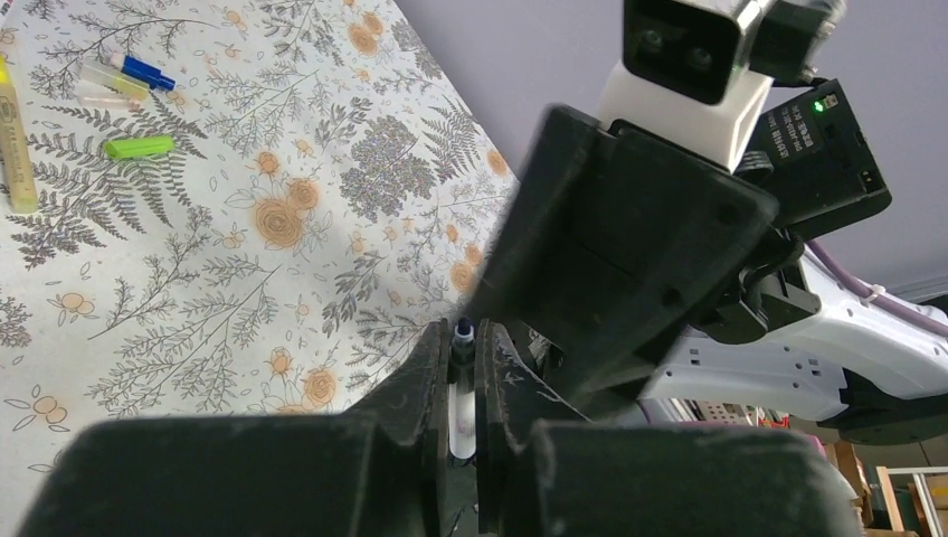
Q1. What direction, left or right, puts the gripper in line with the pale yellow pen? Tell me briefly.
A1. My answer: left.

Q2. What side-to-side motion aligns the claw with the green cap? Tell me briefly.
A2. It comes to 23.4 cm to the left.

